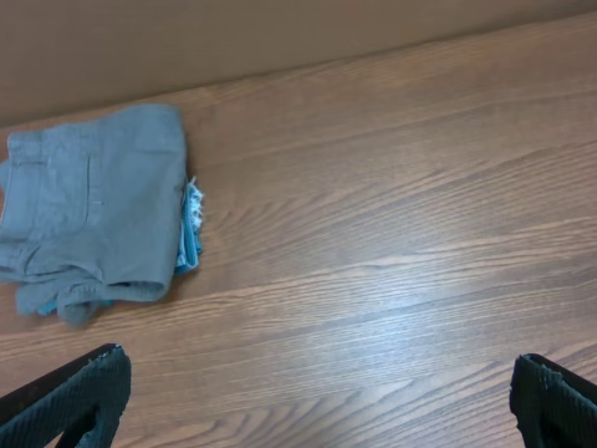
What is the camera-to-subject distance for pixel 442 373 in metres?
0.50

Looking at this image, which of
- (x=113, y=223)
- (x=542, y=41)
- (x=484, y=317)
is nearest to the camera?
(x=484, y=317)

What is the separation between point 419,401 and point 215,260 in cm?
33.3

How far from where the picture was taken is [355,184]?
0.61m

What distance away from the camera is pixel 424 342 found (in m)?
0.52

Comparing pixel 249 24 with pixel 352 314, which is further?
pixel 249 24

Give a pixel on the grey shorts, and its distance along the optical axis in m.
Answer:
(92, 198), 0.584 m

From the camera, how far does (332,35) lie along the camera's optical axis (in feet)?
2.18

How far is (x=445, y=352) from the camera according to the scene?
50.7 centimetres

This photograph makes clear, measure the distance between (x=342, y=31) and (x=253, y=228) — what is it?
354 mm

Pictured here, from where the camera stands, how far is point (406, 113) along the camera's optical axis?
656 millimetres

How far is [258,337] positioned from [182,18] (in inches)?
18.33

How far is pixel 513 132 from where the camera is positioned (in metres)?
0.62

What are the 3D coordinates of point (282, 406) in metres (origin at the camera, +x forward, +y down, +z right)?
(0.506, 0.228, -0.019)

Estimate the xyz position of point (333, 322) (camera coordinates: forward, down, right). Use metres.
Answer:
(0.539, 0.132, 0.048)

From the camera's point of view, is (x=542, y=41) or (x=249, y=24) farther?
(x=542, y=41)

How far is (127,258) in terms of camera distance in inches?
20.17

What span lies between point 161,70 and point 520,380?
0.72 meters
